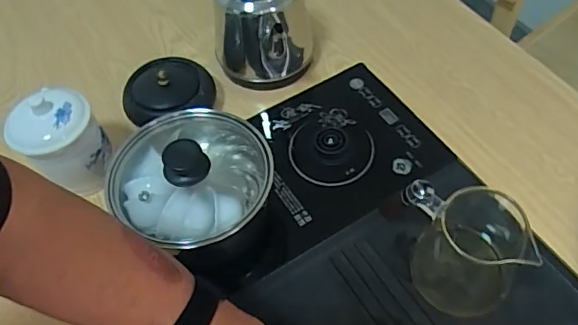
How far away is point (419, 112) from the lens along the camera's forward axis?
2.223 ft

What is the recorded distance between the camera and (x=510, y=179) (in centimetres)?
59.6

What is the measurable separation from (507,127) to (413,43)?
19.8cm

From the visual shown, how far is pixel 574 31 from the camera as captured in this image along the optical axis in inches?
43.79

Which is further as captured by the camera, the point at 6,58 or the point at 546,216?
the point at 6,58

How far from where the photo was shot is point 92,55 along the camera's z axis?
2.475ft

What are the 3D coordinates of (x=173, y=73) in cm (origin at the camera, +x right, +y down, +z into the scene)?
(-14.7, -11.4, 66.2)

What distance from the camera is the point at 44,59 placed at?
75.8 cm

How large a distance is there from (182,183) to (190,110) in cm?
9.8

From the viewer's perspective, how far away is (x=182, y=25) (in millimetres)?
783

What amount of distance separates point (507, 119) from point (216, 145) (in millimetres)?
366

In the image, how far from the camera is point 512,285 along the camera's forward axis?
0.50 m

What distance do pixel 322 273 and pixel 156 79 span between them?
1.066ft

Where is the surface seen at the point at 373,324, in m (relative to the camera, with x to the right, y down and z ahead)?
(0.088, 0.169, 0.510)

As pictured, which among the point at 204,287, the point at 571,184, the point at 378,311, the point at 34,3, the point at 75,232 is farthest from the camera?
the point at 34,3

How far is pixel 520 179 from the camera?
593 millimetres

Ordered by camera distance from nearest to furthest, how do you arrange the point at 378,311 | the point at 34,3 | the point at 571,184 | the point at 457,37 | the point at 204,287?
the point at 204,287 < the point at 378,311 < the point at 571,184 < the point at 457,37 < the point at 34,3

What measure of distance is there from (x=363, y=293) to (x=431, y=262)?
8.1cm

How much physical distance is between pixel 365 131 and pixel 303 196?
0.12 metres

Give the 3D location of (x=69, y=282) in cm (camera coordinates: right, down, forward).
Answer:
(-13.4, 7.4, 31.4)

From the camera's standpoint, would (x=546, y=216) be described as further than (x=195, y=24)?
No

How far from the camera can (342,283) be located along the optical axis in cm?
53.6

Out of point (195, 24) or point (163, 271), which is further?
point (195, 24)
